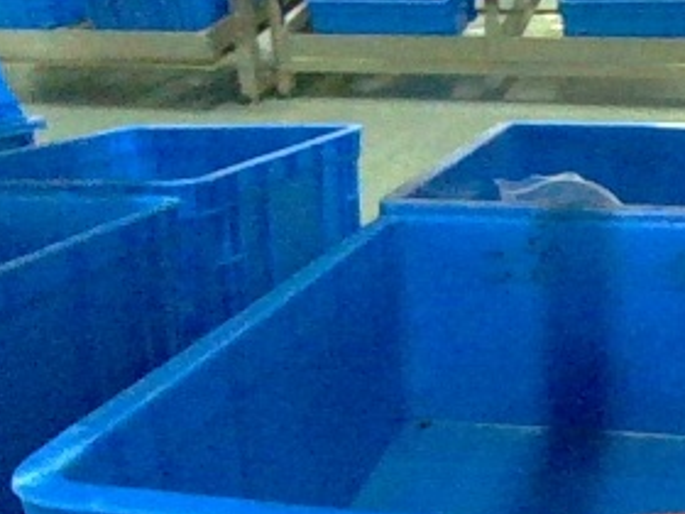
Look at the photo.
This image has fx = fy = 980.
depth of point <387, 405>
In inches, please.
Roughly 27.0 in.
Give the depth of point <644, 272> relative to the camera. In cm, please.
I'd estimate 64.9 cm.
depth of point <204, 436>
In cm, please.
About 43.3 cm.
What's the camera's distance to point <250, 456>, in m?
0.478 m, roughly.
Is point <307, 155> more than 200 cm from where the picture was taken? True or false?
false
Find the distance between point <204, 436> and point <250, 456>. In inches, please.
Looks like 2.0 in.
